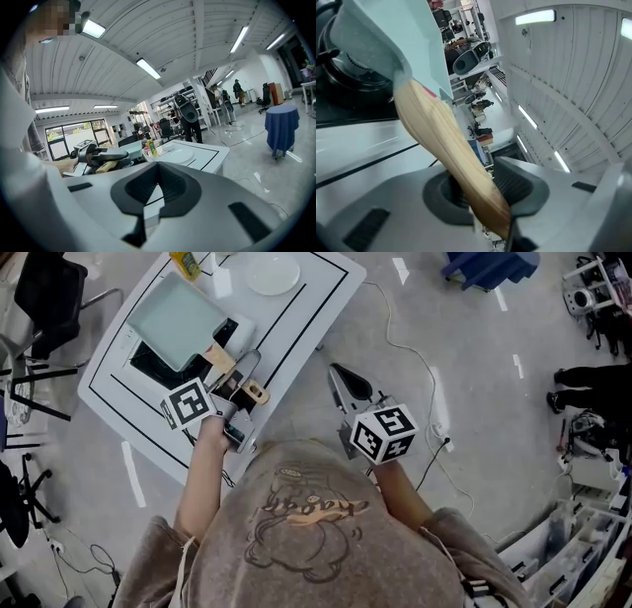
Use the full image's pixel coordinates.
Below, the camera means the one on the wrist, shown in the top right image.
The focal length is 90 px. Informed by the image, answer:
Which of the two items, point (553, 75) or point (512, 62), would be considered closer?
point (553, 75)

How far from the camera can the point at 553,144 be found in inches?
84.05

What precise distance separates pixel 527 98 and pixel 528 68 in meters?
1.022

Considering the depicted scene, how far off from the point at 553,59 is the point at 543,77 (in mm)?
583

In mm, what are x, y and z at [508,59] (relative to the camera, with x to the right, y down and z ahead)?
(1344, -2645, 2869)

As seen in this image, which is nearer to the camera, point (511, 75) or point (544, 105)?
point (544, 105)

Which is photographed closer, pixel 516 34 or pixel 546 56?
pixel 546 56

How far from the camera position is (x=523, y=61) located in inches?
85.13

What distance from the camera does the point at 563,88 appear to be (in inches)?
50.63

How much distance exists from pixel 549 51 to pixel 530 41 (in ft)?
2.325

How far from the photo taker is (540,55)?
1.491 m

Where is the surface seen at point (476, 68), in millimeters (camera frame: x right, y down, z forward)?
(66, -2065, 2904)

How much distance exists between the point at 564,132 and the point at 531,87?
1.573m

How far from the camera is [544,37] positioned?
3.572ft

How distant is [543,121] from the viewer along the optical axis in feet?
7.617

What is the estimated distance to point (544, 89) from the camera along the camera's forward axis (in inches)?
73.58

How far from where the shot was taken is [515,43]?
2.120 metres
